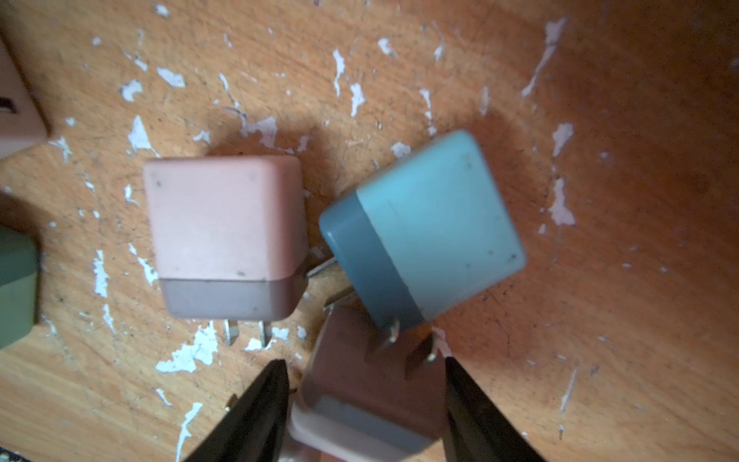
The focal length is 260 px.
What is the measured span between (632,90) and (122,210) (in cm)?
18.3

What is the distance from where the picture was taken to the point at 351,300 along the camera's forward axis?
0.101 meters

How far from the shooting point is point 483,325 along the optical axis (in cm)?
10.4

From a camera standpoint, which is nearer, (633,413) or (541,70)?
(541,70)

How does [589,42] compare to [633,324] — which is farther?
[633,324]

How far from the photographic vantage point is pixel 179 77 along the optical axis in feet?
0.290

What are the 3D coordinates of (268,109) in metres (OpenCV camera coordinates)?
(-0.032, -0.037, 0.089)

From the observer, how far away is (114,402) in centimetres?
12.7

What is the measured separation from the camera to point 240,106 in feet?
0.293

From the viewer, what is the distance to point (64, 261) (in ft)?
0.360

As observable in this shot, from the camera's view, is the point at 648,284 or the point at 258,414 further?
the point at 648,284

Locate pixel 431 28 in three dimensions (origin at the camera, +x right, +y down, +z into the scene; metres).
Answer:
(0.022, -0.057, 0.080)

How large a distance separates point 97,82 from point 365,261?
0.364 ft

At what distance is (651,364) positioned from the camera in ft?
0.337

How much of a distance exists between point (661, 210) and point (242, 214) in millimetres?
137

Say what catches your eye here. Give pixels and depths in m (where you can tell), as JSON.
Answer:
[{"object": "teal plug", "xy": [436, 223], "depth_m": 0.068}, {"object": "pink plug", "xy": [372, 384]}]

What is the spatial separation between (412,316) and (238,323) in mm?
78

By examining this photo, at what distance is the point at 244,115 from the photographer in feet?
0.296
